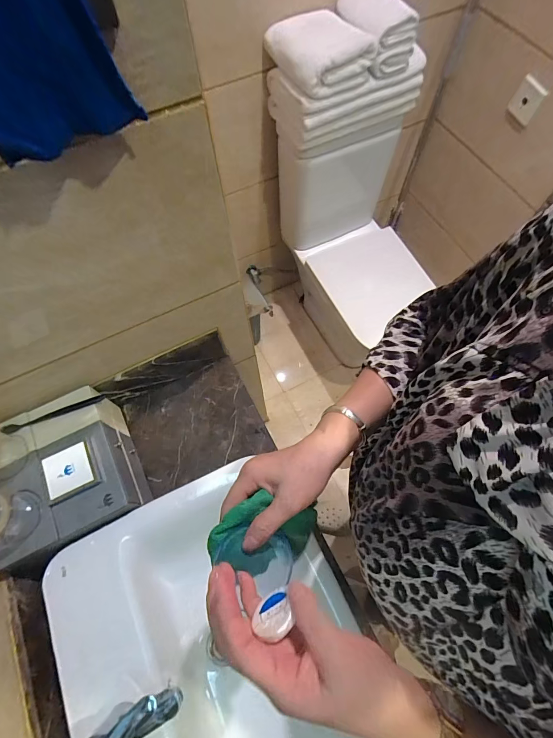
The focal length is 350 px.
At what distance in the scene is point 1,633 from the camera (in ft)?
1.70

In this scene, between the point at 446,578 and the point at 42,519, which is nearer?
the point at 446,578

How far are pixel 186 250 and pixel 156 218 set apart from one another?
7.6 centimetres

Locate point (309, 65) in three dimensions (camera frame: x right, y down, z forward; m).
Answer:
(0.073, -0.660, 0.814)

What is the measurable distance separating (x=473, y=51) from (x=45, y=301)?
1388mm

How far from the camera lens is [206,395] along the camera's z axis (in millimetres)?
798

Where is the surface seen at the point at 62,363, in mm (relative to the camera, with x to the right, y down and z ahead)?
(-383, -5, 627)

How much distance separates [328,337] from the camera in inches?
62.27

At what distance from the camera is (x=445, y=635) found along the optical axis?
231mm

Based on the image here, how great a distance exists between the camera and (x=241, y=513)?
1.025 ft

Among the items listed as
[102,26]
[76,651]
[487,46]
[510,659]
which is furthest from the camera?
[487,46]

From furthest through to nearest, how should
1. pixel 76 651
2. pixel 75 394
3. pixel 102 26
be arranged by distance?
pixel 75 394 → pixel 76 651 → pixel 102 26

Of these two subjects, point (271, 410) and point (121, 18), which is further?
point (271, 410)

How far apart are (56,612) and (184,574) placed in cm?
20.6

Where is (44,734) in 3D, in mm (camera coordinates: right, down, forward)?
(-352, 558, 489)

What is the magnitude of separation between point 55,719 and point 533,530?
757 mm

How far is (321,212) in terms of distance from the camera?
4.370 feet

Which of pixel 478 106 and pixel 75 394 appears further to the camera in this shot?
pixel 478 106

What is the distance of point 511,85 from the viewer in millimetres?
1219

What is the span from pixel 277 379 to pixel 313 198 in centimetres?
71.8

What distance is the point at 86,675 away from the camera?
503 millimetres

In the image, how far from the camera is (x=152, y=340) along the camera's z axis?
68.9cm

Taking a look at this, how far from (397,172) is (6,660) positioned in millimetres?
1865
